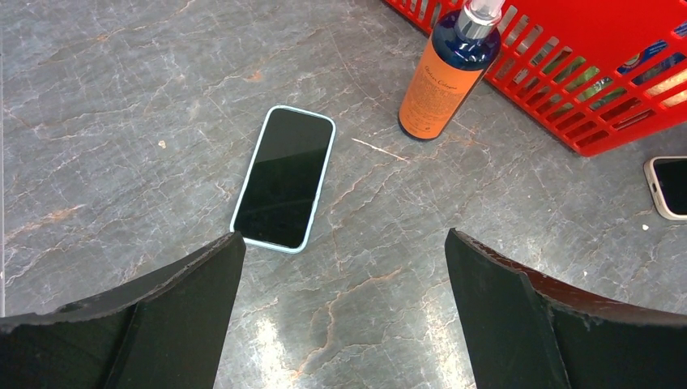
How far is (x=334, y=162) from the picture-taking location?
1.244 ft

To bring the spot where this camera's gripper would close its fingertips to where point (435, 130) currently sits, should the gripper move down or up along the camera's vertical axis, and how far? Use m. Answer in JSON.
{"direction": "up", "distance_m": 0.086}

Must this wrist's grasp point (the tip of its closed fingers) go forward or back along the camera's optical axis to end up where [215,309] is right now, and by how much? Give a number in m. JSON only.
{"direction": "back", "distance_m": 0.032}

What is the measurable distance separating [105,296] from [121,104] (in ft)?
1.220

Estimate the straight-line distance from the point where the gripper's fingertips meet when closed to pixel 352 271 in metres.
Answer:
0.203

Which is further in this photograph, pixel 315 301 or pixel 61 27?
pixel 61 27

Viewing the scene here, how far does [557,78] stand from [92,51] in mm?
507

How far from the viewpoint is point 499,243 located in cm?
36.8

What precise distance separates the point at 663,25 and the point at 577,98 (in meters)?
0.100

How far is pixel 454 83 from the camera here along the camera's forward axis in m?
0.292

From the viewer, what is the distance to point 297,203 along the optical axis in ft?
1.146

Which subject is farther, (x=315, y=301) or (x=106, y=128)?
(x=106, y=128)

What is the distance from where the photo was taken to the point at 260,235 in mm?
336

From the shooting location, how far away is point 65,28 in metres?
0.400

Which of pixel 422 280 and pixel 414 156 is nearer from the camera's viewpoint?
pixel 422 280

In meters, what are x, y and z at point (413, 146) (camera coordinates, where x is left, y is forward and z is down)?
(-0.072, 0.394, -0.055)

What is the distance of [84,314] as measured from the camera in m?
0.065

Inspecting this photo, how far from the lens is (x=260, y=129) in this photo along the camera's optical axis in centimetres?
38.3

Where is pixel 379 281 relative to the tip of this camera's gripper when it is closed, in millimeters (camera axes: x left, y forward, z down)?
(-32, 194, 66)

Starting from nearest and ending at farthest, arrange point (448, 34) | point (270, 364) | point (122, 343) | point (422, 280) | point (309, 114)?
point (122, 343) < point (448, 34) < point (270, 364) < point (422, 280) < point (309, 114)

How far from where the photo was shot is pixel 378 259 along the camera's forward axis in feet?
1.148

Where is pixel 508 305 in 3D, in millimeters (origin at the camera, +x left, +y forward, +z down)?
(-43, 93, 29)

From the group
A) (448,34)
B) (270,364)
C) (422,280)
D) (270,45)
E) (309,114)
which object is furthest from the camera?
(270,45)

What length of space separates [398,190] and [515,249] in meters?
0.138

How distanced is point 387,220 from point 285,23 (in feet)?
0.903

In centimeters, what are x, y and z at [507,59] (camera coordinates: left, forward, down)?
(-17.1, 37.4, -14.6)

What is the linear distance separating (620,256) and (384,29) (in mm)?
379
